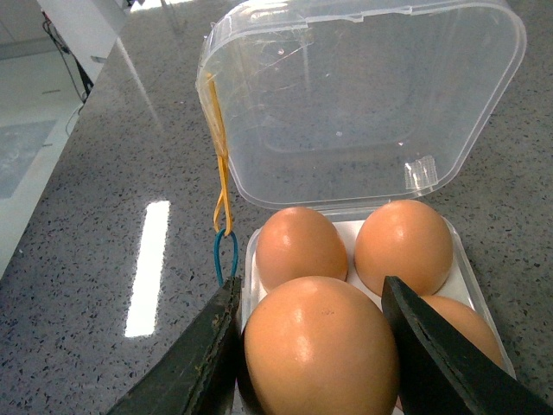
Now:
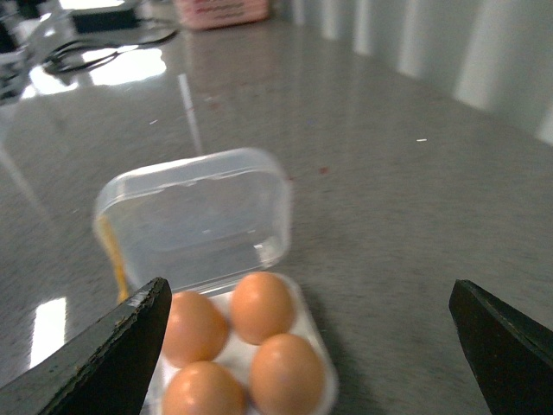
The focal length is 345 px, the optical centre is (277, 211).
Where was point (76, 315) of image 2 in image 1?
[171, 212]
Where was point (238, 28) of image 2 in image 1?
out of view
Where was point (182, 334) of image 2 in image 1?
[292, 262]
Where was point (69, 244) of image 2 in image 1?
[171, 136]
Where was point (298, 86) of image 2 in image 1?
out of view
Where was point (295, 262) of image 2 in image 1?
[439, 200]
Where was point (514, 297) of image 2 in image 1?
out of view
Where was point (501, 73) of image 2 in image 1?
out of view
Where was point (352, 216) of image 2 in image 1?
[531, 153]
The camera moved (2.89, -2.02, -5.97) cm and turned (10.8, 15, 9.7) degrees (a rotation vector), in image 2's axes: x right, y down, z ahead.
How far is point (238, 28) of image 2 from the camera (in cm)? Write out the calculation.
In image 1: out of view, so can't triangulate
Depth: about 93.5 cm
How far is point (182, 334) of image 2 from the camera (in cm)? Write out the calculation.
In image 1: (292, 262)
Lens distortion: small
Corrected for the turn = (292, 262) rotated by (-10.8, -15, -9.7) degrees = (214, 337)
Disparity in x = 214 - 182 = 32 px
Pixels from centre = 214 - 277 = -63 px
Depth = (focal length * move right - pixels from centre * move ahead) / disparity = (345 * 2.89 - (-63) * (-5.97)) / 32 = (997.05 - 376.11) / 32 = 620.94 / 32 = 19.4 cm
